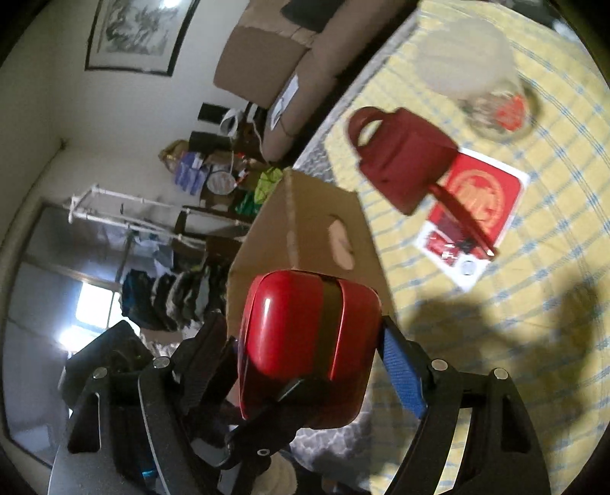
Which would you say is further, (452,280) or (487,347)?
(452,280)

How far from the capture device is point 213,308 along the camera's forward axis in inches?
43.19

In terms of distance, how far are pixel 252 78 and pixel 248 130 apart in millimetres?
387

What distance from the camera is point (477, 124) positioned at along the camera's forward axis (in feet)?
0.642

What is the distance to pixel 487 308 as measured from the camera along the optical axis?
17.2cm

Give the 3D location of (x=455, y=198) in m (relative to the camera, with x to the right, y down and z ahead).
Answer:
(0.179, -0.062, 0.222)

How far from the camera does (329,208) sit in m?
0.334

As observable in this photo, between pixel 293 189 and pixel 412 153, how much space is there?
0.165m

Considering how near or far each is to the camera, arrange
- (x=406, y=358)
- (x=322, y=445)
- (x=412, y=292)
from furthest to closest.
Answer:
1. (x=322, y=445)
2. (x=412, y=292)
3. (x=406, y=358)

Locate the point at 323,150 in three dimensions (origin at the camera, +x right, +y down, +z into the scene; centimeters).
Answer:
(6.1, -26.1, 56.1)

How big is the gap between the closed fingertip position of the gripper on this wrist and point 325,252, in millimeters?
165

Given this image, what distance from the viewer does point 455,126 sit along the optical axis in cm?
22.8

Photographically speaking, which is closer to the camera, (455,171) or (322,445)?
(455,171)

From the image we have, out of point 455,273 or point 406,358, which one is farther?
point 455,273

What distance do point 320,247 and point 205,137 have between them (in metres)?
1.898

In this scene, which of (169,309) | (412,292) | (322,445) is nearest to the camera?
(412,292)

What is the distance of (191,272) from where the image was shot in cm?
116.8

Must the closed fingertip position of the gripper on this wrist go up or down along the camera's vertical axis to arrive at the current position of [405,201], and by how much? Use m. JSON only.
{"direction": "up", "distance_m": 0.100}

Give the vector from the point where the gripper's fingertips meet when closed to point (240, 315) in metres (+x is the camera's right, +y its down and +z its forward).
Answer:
(-0.142, 0.114, 0.398)

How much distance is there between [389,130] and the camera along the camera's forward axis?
231 mm

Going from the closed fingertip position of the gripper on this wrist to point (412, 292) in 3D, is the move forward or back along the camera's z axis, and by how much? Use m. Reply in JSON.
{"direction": "forward", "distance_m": 0.136}

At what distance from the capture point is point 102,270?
5.629 feet

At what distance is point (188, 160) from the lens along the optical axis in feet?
5.692

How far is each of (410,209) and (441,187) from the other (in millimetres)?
54

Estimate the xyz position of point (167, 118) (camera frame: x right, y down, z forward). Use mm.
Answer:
(-1188, -1196, 1608)

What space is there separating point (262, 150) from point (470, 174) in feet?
3.914

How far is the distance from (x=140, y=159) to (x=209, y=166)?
968 mm
